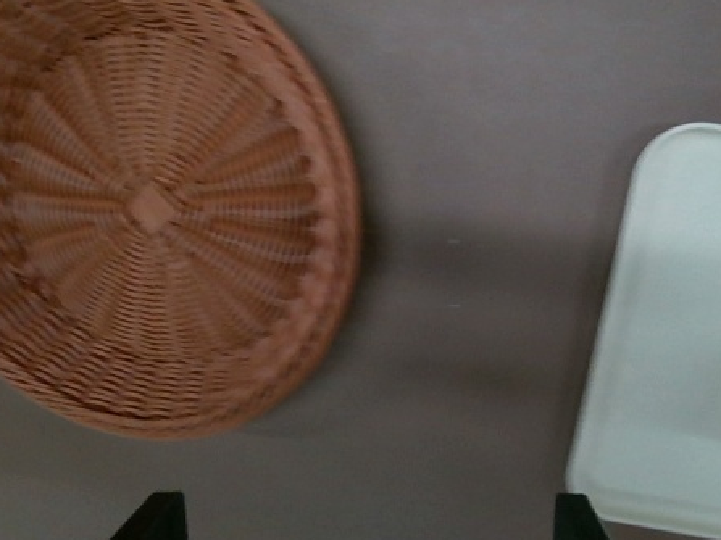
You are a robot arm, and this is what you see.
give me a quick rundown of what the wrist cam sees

A round brown wicker basket sits on the left, partly cut off by the frame, and a pale, shallow tray with rounded corners is at the right edge. Both are on a plain grey-brown surface and look empty. Two black gripper fingertips show at the bottom of the image.

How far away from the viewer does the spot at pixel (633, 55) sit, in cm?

Around 35.2cm

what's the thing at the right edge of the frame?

It's a pale, shallow tray with rounded corners.

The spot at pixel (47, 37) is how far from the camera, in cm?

Around 40.5cm

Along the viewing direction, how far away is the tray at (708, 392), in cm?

Around 37.9cm

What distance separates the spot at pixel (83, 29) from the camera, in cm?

Around 40.5cm

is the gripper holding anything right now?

No, nothing between the fingers.

